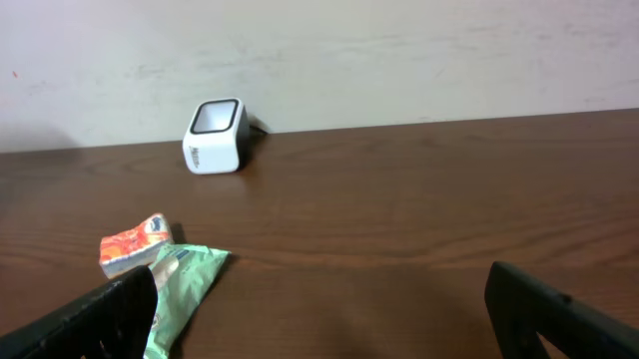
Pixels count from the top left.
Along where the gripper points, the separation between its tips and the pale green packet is 16.8 centimetres.
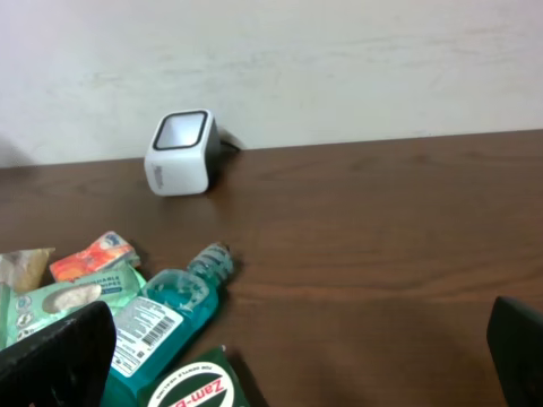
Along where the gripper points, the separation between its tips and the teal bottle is 13.7 centimetres.
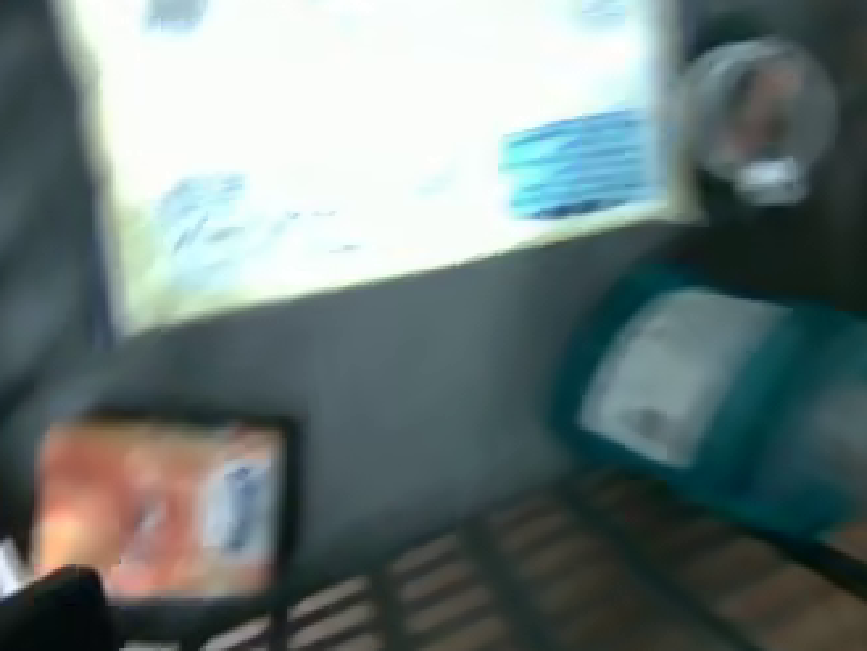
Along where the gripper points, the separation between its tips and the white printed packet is 23.7 centimetres.
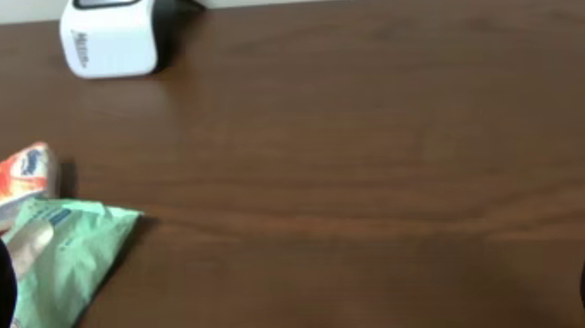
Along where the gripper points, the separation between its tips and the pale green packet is 16.8 centimetres.
